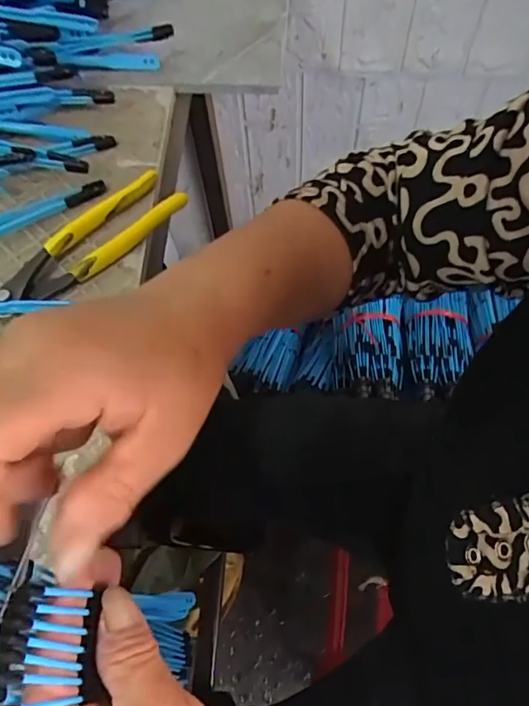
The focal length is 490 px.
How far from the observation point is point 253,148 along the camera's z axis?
77.6 centimetres

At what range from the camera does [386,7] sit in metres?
0.589

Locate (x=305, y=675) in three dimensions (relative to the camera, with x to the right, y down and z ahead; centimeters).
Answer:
(8.0, 62.3, 89.0)

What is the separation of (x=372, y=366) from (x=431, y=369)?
0.095 metres

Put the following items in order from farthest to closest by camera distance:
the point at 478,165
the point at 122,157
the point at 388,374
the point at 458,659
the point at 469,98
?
1. the point at 388,374
2. the point at 469,98
3. the point at 122,157
4. the point at 458,659
5. the point at 478,165

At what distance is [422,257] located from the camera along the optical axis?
30.2 centimetres

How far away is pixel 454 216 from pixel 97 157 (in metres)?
0.312

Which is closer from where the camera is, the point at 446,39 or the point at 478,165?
the point at 478,165

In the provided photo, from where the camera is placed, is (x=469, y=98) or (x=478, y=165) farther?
(x=469, y=98)

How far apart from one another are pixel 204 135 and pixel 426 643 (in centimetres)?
67.7

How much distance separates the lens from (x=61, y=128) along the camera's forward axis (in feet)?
1.484

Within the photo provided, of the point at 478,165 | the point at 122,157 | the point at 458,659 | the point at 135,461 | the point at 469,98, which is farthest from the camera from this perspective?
the point at 469,98

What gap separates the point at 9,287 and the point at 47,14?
24.8cm

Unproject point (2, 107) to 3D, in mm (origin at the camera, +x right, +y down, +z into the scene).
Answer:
(-213, -199, 448)

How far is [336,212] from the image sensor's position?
287mm

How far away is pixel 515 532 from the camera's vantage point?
0.228 m

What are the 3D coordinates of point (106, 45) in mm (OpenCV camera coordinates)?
(-138, -269, 482)

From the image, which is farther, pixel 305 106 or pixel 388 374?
pixel 388 374

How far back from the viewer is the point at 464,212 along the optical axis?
0.267 m

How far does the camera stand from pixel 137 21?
551 mm

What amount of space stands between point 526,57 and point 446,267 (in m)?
0.478

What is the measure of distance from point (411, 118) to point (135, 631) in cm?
70.7

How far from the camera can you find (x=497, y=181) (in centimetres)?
25.0
